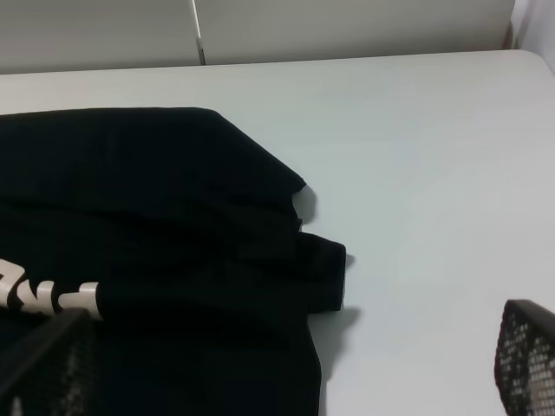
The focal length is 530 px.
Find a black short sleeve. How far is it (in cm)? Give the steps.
Position in the image: (156, 217)
Edge pixels: (9, 262), (344, 262)
Apparent size = 344 - 9 = 335 px
Actual size ≈ 27.7 cm
Distance = focal length * actual size / apparent size = 530 * 27.7 / 335 = 43.8 cm
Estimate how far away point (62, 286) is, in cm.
41.1
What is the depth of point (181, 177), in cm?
51.2
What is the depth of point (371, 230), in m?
0.478
